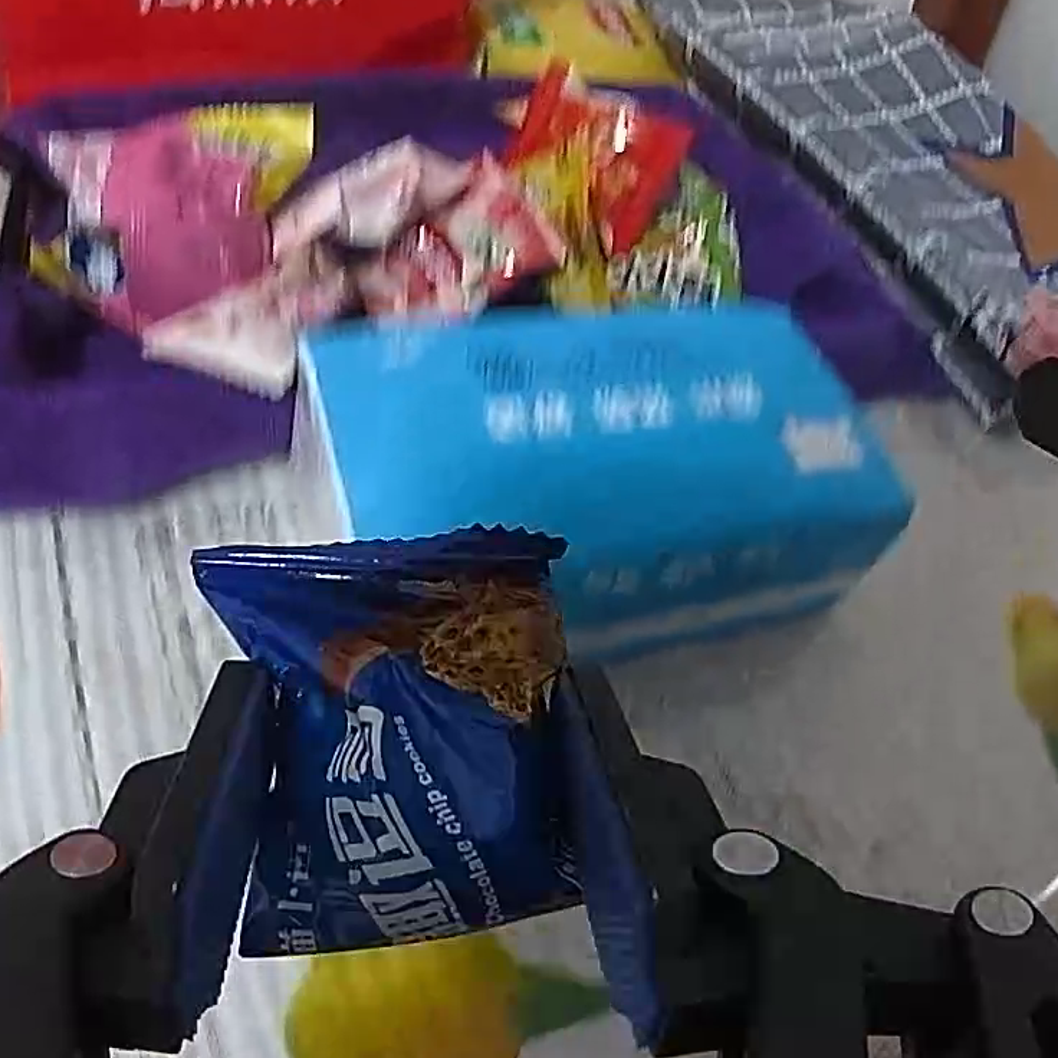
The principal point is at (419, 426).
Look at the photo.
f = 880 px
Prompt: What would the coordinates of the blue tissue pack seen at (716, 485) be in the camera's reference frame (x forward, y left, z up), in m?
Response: [0.206, -0.075, -0.005]

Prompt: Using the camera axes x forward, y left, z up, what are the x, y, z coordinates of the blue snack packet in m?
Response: [0.106, 0.000, -0.043]

